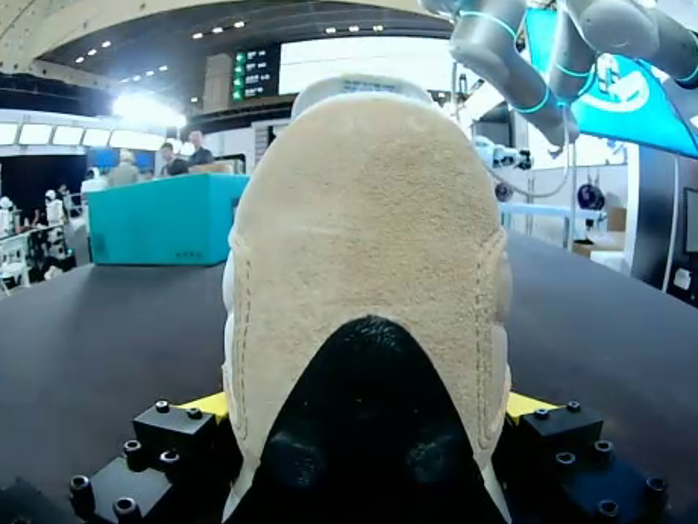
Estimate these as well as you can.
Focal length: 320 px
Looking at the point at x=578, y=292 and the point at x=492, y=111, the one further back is the point at x=492, y=111.
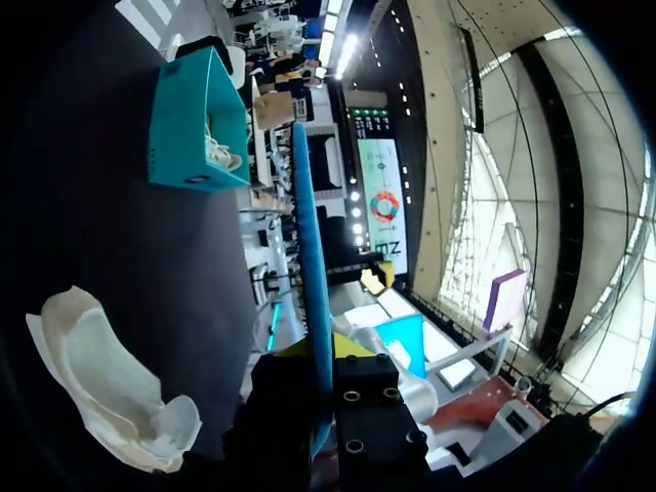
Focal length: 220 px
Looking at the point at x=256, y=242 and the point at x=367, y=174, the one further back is the point at x=367, y=174.
